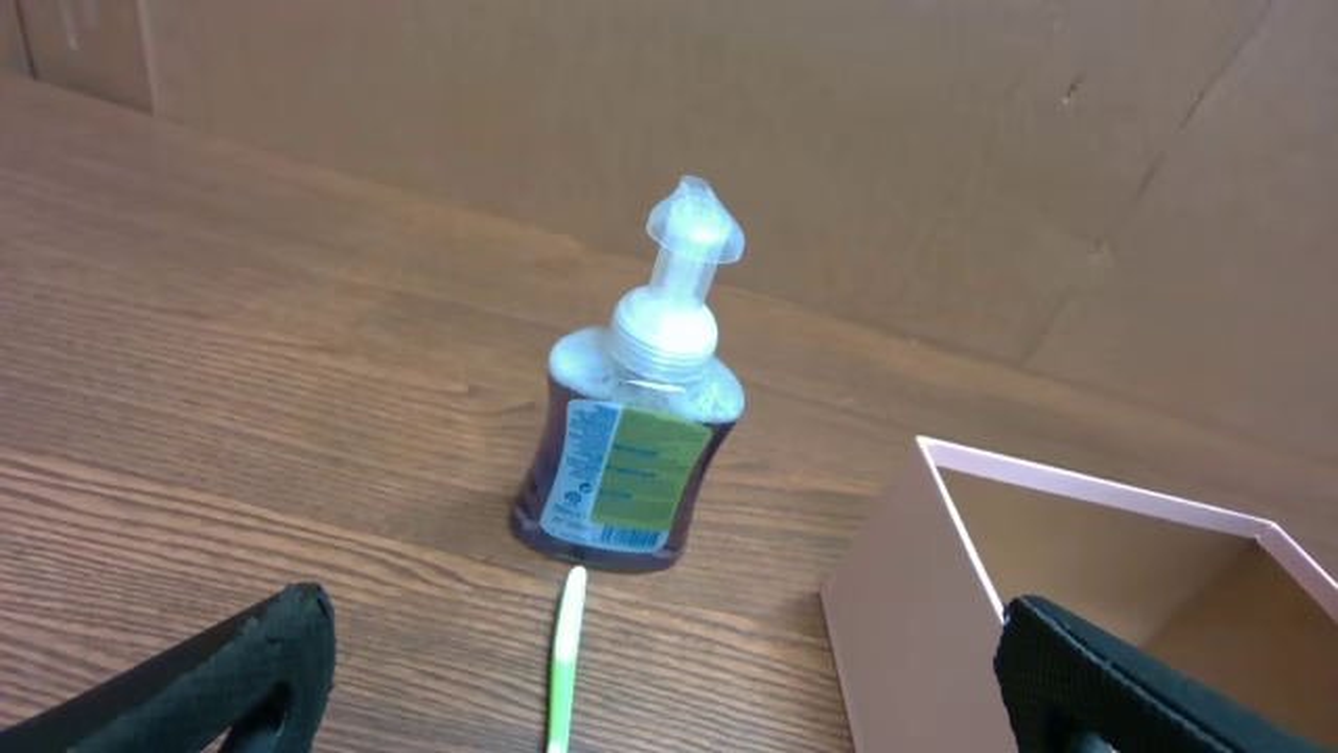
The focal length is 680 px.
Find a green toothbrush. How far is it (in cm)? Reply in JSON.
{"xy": [573, 592], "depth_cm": 28.4}
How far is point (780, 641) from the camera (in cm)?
30.6
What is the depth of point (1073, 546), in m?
0.31
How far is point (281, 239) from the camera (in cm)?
46.5
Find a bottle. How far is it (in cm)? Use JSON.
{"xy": [642, 388], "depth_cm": 25.6}
